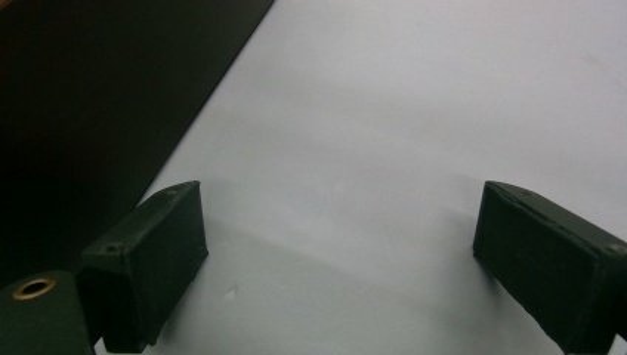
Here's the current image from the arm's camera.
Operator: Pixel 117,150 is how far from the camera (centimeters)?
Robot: roughly 11.9 centimeters
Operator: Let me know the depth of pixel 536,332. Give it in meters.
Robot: roughly 0.095 meters
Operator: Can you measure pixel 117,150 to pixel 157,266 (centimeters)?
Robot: roughly 6.8 centimeters
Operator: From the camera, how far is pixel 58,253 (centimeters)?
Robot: roughly 10.9 centimeters
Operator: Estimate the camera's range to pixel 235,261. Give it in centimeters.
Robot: roughly 12.7 centimeters
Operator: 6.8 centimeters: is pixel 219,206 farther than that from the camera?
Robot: yes
